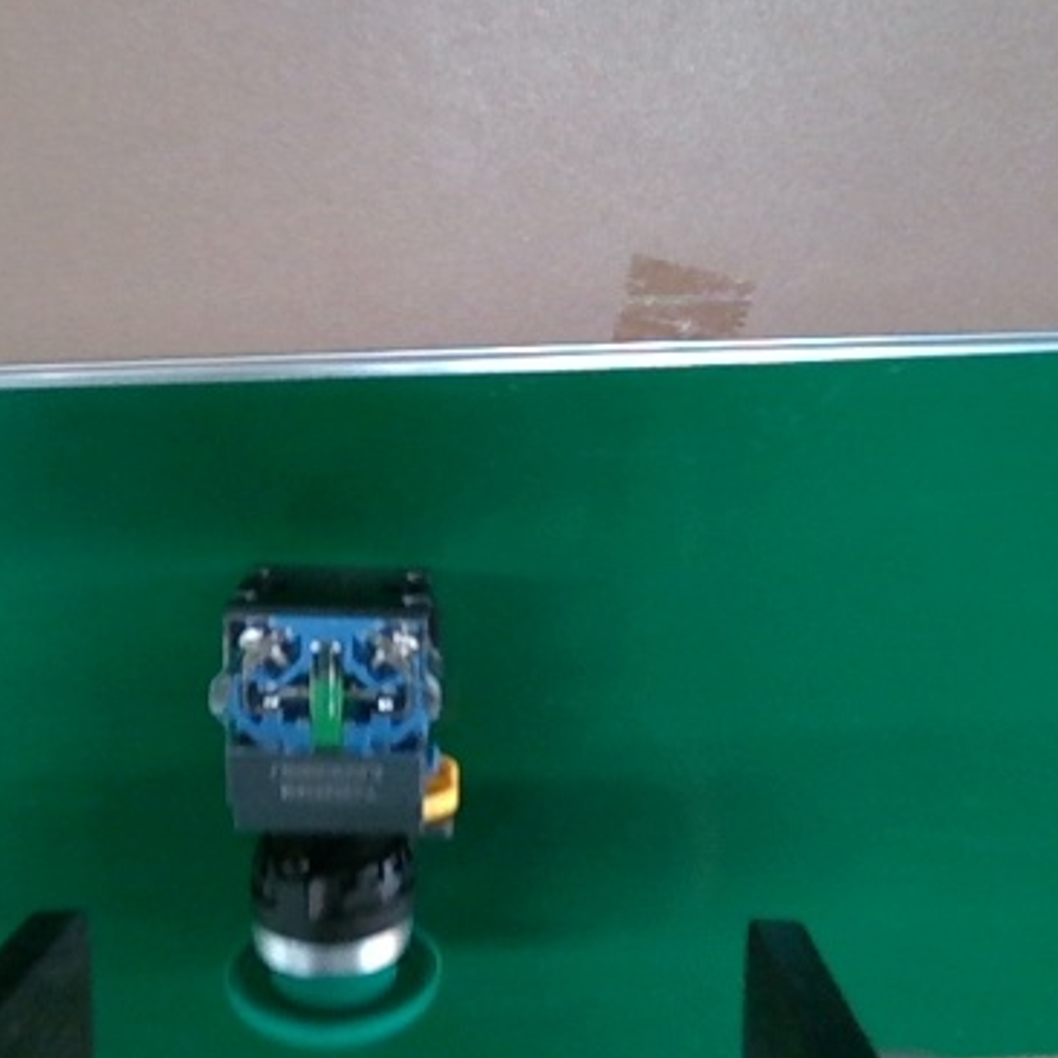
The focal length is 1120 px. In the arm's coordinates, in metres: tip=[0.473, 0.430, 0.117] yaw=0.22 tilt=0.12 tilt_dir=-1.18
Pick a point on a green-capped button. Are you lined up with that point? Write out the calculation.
Green-capped button: at (328, 767)
Spot straight below the gripper: (432, 859)
Gap right in the image ≈ -0.016 m
Gap up in the image ≈ 0.021 m
Image right, in the arm's axes = (cos(yaw), sin(yaw)) = (cos(0.22), sin(0.22)) = (0.976, 0.218)
Image up, in the arm's axes = (-sin(yaw), cos(yaw)) = (-0.218, 0.976)
Move = gap right · image right + gap up · image up = -0.016 · (0.976, 0.218) + 0.021 · (-0.218, 0.976) = (-0.020, 0.017) m
Goal = tip + move = (0.473, 0.430) + (-0.020, 0.017) = (0.453, 0.447) m
Distance to move = √((-0.020)² + 0.017²) = 0.026 m
Lined up (within 0.02 m)? 0.026 ≥ 0.02, so no
